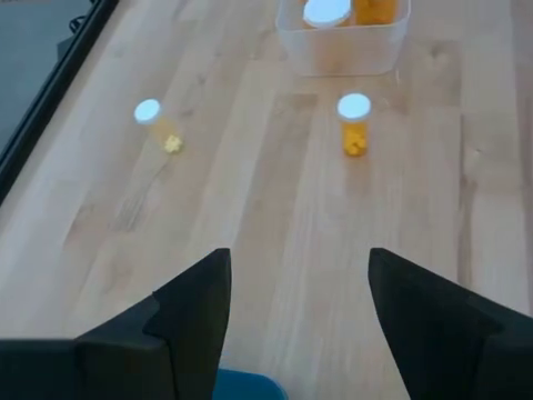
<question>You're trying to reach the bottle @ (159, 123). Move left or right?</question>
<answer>Left</answer>
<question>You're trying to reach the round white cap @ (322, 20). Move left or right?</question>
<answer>Right</answer>
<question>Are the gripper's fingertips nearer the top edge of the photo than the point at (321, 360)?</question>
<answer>Yes</answer>
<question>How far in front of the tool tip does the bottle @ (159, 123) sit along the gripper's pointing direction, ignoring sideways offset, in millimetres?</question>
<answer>~263 millimetres</answer>
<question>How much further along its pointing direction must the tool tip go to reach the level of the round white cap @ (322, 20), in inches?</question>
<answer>~11.0 inches</answer>
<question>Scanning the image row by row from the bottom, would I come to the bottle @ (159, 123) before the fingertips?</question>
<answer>No</answer>
